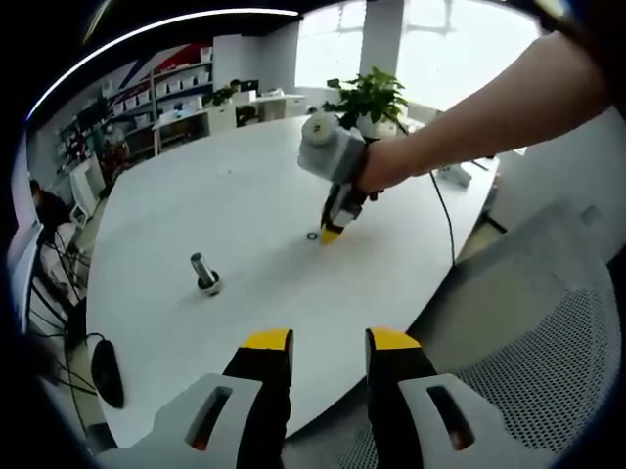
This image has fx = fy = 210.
Find the distance between the spot at pixel (202, 81) and the camera. (Unit: inches) Return JSON.

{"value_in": 121.3}

Where in the image do you see a potted plant, and how far from the camera (in inches)? Return JSON.

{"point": [371, 99], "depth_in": 29.0}

Where in the image can you see the threaded stud? Return JSON.

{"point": [203, 272]}

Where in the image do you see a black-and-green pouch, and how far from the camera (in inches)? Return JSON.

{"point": null, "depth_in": null}

Which of the two, the white desk at (244, 186) or the spot at pixel (502, 216), is further from the camera? Return JSON.

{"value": "spot at pixel (502, 216)"}

